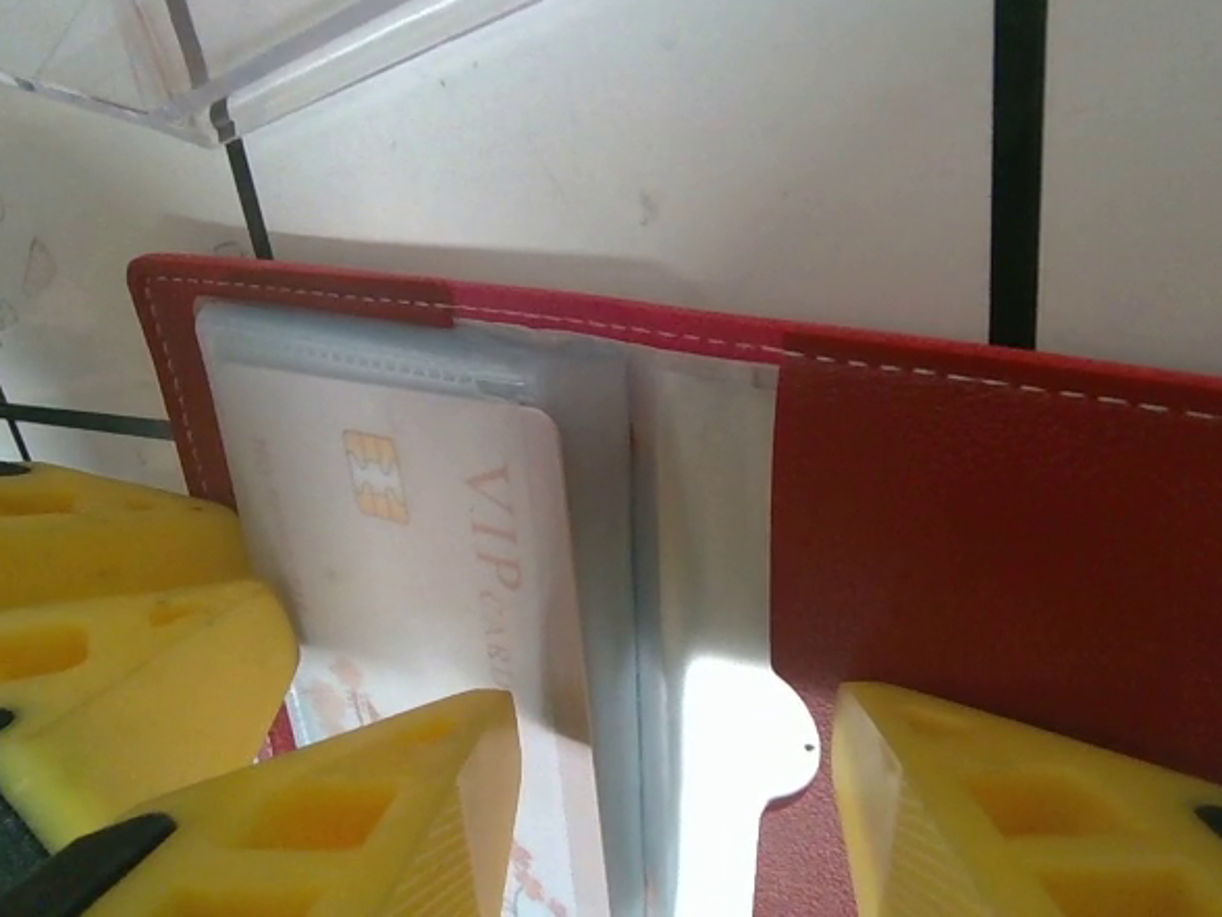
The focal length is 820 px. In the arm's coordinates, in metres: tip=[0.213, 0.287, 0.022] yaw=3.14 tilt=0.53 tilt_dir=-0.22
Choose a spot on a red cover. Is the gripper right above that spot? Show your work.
Red cover: pixel (1071, 547)
Spot straight below the gripper: (720, 674)
Offset right in the image ≈ 0.036 m
Offset up in the image ≈ 0.028 m
Image right, in the arm's axes = (cos(yaw), sin(yaw)) = (cos(3.14), sin(3.14)) = (-1.000, 0.002)
Image up, in the arm's axes = (-sin(yaw), cos(yaw)) = (-0.002, -1.000)
Move = offset right × image right + offset up × image up = 0.036 × (-1.000, 0.002) + 0.028 × (-0.002, -1.000) = (-0.036, -0.028) m
New position = tip + move = (0.213, 0.287) + (-0.036, -0.028) = (0.177, 0.259) m
Length of the move = √((-0.036)² + (-0.028)²) = 0.046 m
Lined up (within 0.02 m)? 0.046 ≥ 0.02, so no
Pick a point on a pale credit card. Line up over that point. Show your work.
Pale credit card: pixel (402, 512)
Spot straight below the gripper: (720, 674)
Offset right in the image ≈ -0.035 m
Offset up in the image ≈ 0.021 m
Image right, in the arm's axes = (cos(yaw), sin(yaw)) = (cos(3.14), sin(3.14)) = (-1.000, 0.002)
Image up, in the arm's axes = (-sin(yaw), cos(yaw)) = (-0.002, -1.000)
Move = offset right × image right + offset up × image up = -0.035 × (-1.000, 0.002) + 0.021 × (-0.002, -1.000) = (0.035, -0.021) m
New position = tip + move = (0.213, 0.287) + (0.035, -0.021) = (0.248, 0.266) m
Length of the move = √(0.035² + (-0.021)²) = 0.041 m
Lined up before moving (within 0.02 m)? 0.041 ≥ 0.02, so no
